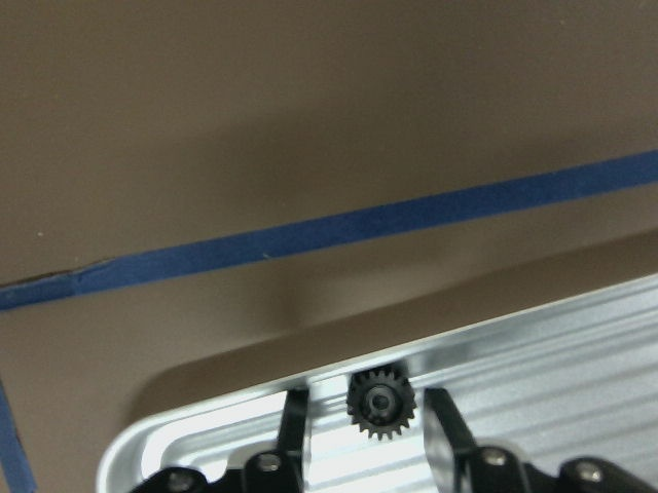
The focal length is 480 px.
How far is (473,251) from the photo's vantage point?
154mm

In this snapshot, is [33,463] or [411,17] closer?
[411,17]

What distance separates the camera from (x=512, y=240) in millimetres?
154

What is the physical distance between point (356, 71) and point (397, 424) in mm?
109

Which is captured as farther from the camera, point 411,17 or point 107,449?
point 107,449

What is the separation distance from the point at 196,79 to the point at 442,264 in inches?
3.82

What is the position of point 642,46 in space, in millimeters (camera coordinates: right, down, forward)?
(95, -61, 144)

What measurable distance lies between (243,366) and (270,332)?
1.5cm

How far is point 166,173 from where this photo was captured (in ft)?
0.50

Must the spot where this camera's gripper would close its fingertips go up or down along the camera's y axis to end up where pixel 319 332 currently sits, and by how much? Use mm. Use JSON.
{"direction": "up", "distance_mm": 29}

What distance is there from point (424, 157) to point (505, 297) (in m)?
0.05

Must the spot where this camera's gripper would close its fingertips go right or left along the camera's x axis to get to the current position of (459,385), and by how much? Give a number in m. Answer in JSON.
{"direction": "right", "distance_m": 0.031}

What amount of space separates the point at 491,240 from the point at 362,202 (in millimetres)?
43

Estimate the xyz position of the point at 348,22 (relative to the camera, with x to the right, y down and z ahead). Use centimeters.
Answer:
(0.5, -6.8, 14.5)

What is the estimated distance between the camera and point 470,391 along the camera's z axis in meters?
0.16

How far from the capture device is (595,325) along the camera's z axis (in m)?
0.16

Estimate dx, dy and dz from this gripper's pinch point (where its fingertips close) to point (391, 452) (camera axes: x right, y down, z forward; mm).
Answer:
(9, 13, 3)

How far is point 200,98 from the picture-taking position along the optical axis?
0.15m

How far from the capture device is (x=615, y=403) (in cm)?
16.0

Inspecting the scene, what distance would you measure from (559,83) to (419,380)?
104mm

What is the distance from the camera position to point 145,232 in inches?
6.11

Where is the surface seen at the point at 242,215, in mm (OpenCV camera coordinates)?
(-29, -10, 154)

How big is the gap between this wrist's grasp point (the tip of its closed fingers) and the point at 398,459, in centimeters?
1.9

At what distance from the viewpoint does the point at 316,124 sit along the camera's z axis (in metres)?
0.15

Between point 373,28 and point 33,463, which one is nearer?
point 373,28
